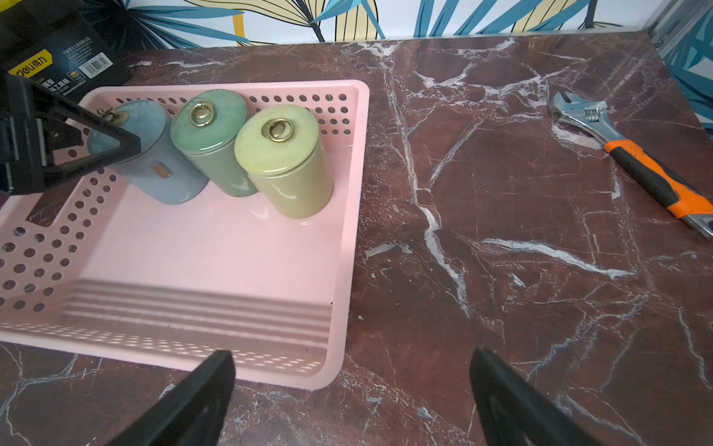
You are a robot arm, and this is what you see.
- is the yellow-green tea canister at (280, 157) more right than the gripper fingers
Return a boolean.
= false
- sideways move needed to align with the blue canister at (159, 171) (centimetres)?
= left by 20.8
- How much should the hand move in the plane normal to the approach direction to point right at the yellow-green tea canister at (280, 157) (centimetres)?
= left by 6.1, then up by 3.7
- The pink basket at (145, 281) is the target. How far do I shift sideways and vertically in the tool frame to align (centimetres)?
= left by 23.2, then down by 9.5
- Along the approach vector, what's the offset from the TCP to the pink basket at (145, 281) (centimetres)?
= 15.8
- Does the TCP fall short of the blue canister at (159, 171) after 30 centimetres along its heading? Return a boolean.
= false
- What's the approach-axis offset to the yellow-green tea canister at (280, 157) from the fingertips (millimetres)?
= 151
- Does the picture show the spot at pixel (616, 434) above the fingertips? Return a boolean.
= false
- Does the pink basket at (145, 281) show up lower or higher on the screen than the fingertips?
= higher
